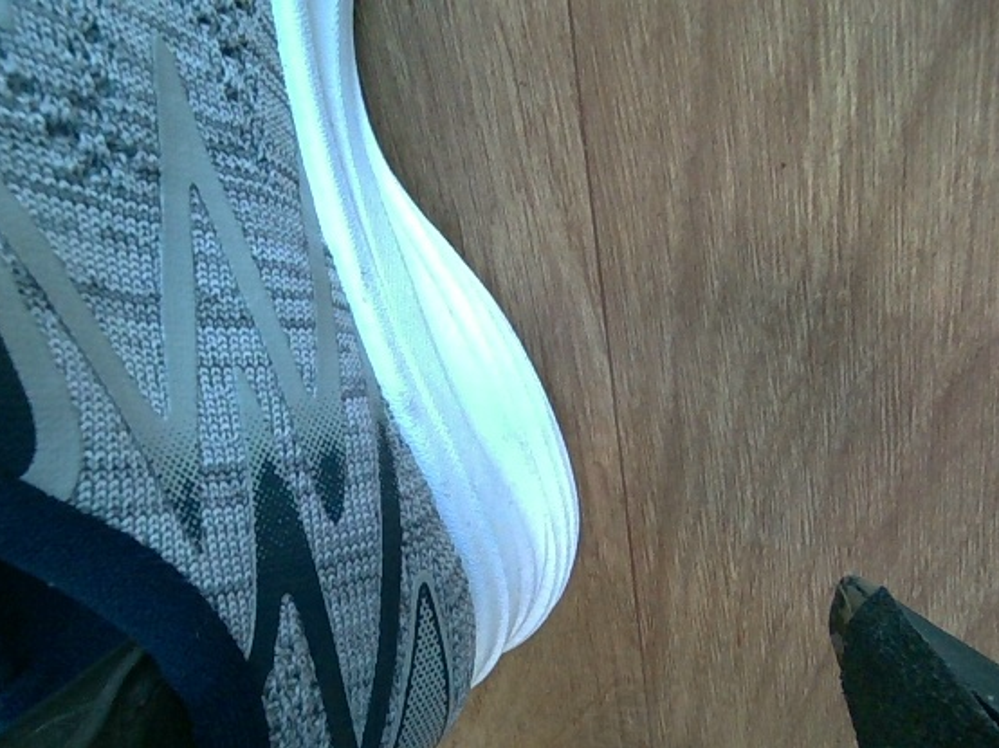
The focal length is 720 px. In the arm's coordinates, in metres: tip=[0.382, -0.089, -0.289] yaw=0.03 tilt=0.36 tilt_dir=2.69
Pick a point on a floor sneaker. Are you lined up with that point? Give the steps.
Floor sneaker: at (164, 361)
Going straight down, the gripper lands at: (597, 446)
Offset right in the image ~ -0.040 m
Offset up in the image ~ 0.034 m
Image right, in the arm's axes = (cos(yaw), sin(yaw)) = (cos(0.03), sin(0.03)) = (1.000, 0.030)
Image up, in the arm's axes = (-sin(yaw), cos(yaw)) = (-0.030, 1.000)
Move = offset right * image right + offset up * image up = -0.040 * (1.000, 0.030) + 0.034 * (-0.030, 1.000) = (-0.041, 0.033) m
Target = tip + move = (0.382, -0.089) + (-0.041, 0.033) = (0.341, -0.056) m
Distance to move = sqrt((-0.041)**2 + 0.033**2) = 0.053 m
Lined up (within 0.02 m)? 0.053 >= 0.02, so no
